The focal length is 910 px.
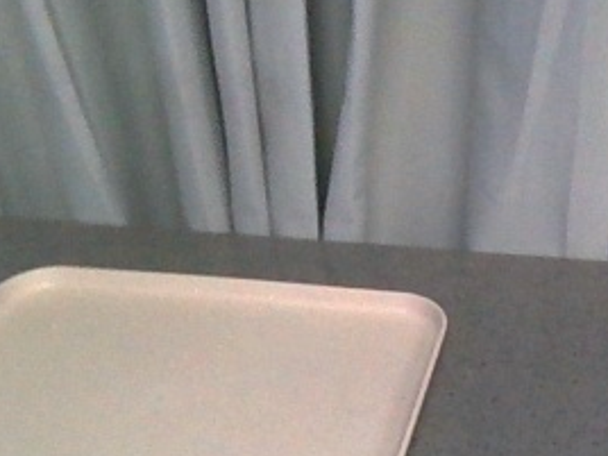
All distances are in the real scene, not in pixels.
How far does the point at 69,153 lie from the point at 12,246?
0.09 m

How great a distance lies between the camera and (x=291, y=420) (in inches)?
19.91

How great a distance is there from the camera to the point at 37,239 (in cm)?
75.8

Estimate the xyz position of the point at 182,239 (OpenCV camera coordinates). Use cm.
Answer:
(-9.2, 1.0, 73.4)

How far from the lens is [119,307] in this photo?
64.2cm

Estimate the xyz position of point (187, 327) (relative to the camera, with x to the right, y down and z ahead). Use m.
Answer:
(-0.075, 0.066, 0.608)

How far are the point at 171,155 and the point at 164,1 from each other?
0.13 m

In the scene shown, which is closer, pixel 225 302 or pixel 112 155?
pixel 225 302

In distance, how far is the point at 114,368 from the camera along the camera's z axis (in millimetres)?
573

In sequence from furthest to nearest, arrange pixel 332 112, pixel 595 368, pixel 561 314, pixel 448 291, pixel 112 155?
1. pixel 112 155
2. pixel 332 112
3. pixel 448 291
4. pixel 561 314
5. pixel 595 368

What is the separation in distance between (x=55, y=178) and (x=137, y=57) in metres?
0.14

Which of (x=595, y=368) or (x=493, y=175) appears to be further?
(x=493, y=175)

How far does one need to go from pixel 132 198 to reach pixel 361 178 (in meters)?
0.20

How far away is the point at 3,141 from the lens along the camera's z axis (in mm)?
785

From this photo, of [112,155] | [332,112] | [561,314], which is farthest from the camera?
[112,155]

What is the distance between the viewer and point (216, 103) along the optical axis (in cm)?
68.6

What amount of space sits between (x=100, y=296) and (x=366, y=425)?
0.24 m

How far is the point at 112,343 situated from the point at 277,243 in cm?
16.2

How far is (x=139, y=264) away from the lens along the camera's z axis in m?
0.70

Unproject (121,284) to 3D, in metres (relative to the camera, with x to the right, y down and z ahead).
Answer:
(-0.126, 0.041, 0.662)

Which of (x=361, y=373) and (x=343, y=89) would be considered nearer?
(x=361, y=373)

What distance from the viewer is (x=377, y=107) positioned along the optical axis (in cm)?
64.6

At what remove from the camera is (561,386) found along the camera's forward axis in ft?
1.66
